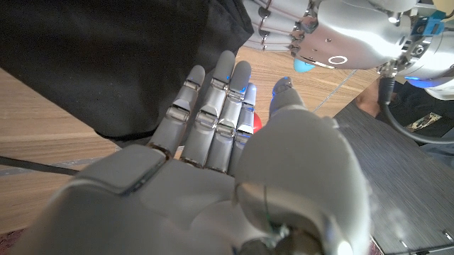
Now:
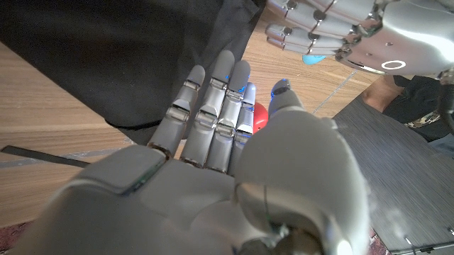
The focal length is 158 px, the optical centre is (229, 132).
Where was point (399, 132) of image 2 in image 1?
[394, 136]
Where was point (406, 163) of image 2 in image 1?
[400, 166]
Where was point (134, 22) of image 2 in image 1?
[121, 35]
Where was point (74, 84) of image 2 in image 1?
[62, 95]
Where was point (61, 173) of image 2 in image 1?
[50, 182]
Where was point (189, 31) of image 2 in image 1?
[178, 43]
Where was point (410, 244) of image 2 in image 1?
[406, 247]
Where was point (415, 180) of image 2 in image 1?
[410, 183]
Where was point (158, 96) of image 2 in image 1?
[148, 105]
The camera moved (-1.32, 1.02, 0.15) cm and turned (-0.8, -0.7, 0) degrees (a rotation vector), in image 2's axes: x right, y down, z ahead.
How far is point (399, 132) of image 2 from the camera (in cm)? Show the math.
Same point in image 1: (394, 136)
Lens distortion: small
Without the rotation = (394, 136) rotated by (0.8, 0.7, 0) degrees = (398, 134)
Parallax in y = 134 - 132 = 2 px, too small to triangulate
Depth ~ 147.1 cm
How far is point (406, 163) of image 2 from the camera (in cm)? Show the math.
Same point in image 1: (400, 166)
Lens distortion: small
Without the rotation = (400, 166) rotated by (0.8, 0.7, 0) degrees = (404, 164)
Parallax in x = 404 - 406 = -2 px, too small to triangulate
Depth ~ 143.7 cm
